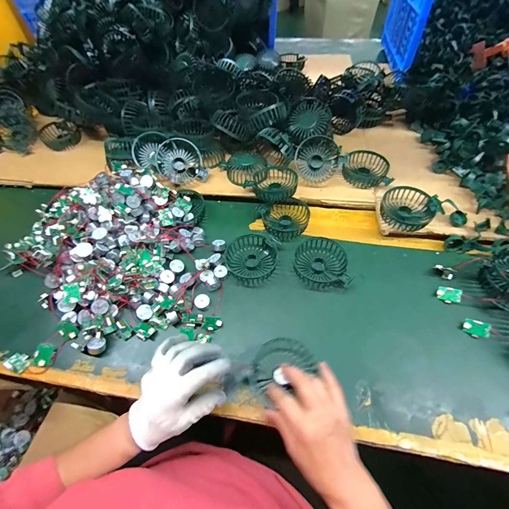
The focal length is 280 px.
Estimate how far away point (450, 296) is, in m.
0.425
